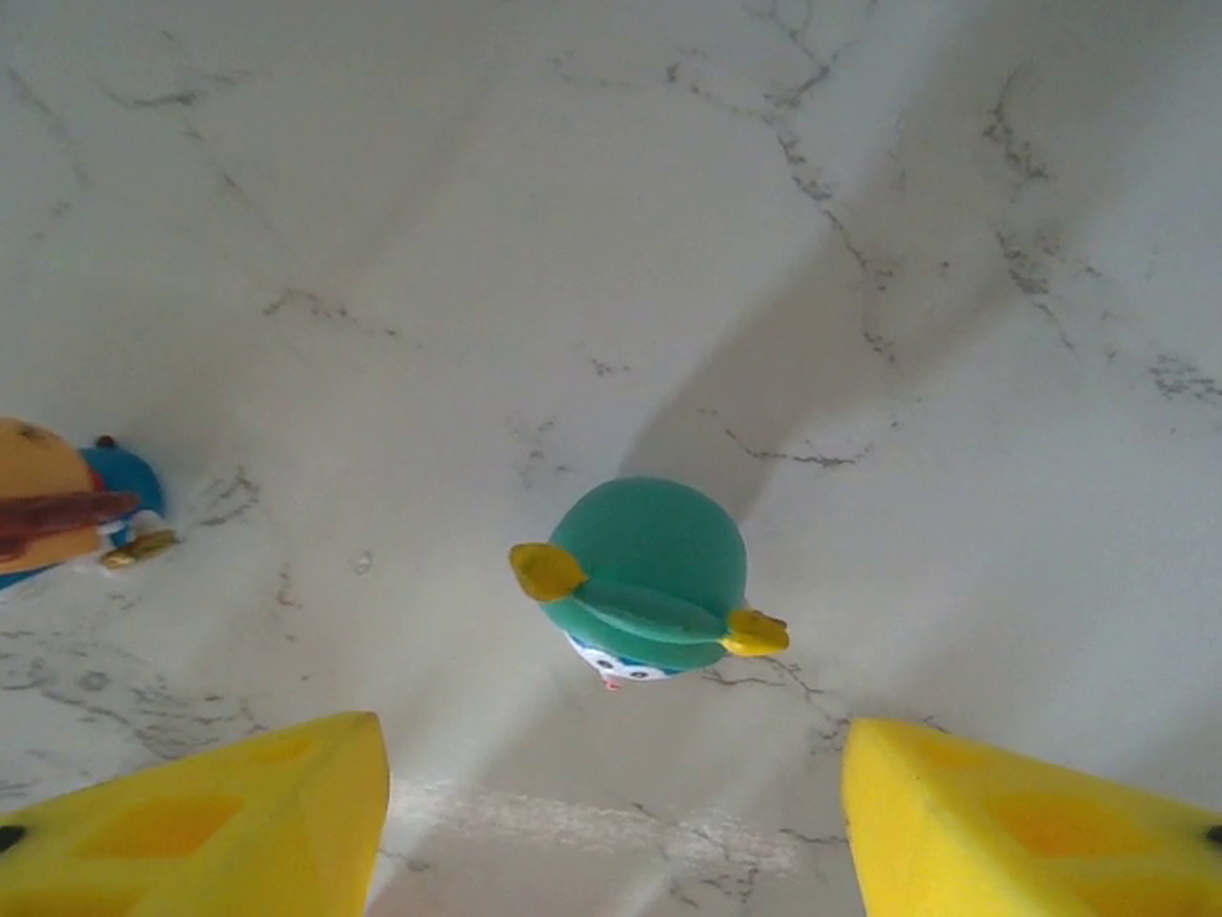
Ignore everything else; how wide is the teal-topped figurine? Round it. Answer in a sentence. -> The teal-topped figurine is approximately 1 inch in width.
